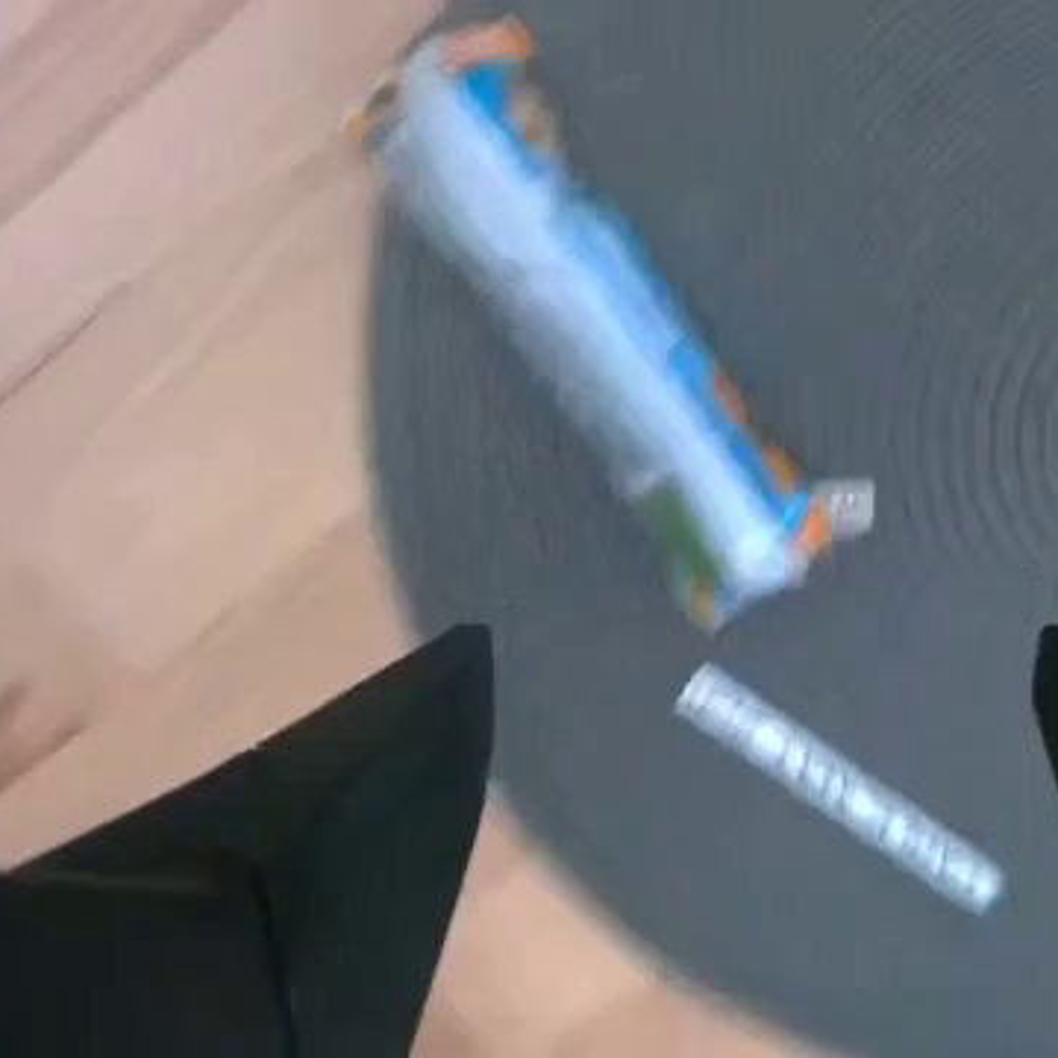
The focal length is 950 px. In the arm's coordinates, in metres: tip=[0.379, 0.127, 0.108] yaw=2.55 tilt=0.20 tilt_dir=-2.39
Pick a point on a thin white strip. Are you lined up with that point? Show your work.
Thin white strip: at (839, 786)
Where the gripper would land: (695, 537)
Gap right in the image: about 0.038 m
Gap up in the image: about -0.067 m
Image right, in the arm's axes = (cos(yaw), sin(yaw)) = (cos(2.55), sin(2.55)) = (-0.830, 0.558)
Image up, in the arm's axes = (-sin(yaw), cos(yaw)) = (-0.558, -0.830)
Move = gap right * image right + gap up * image up = 0.038 * (-0.830, 0.558) + (-0.067) * (-0.558, -0.830) = (0.006, 0.077) m
New position = tip + move = (0.379, 0.127) + (0.006, 0.077) = (0.385, 0.204) m
Distance to move = sqrt(0.006^2 + 0.077^2) = 0.077 m
Lined up (within 0.02 m)? 0.077 >= 0.02, so no
